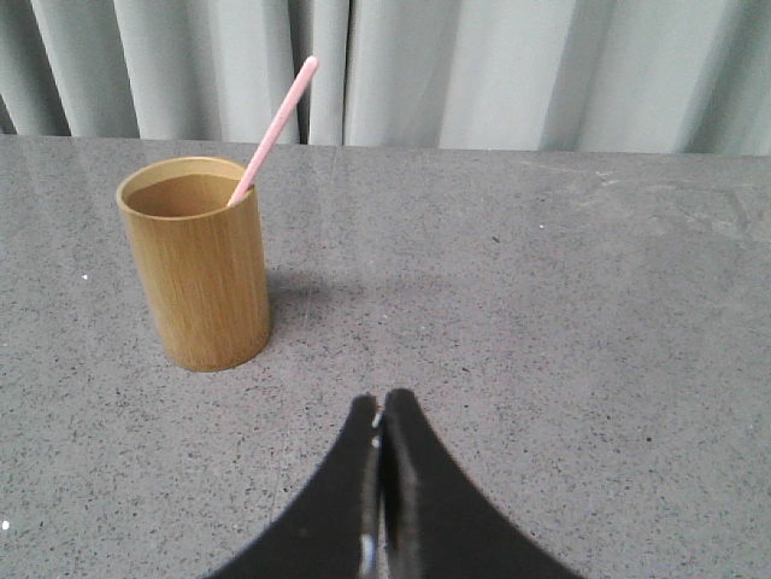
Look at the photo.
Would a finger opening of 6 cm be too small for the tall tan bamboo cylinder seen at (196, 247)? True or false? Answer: true
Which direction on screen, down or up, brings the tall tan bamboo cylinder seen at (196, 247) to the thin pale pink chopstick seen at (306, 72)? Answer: up
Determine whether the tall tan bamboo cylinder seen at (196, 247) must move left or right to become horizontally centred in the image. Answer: right
